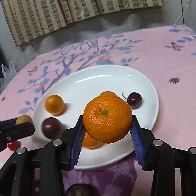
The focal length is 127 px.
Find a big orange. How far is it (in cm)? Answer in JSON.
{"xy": [107, 118], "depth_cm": 10.0}
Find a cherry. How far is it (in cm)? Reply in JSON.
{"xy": [134, 100], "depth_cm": 21.9}
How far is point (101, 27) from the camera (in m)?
0.999
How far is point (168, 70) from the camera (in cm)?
29.4
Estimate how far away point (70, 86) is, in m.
0.323
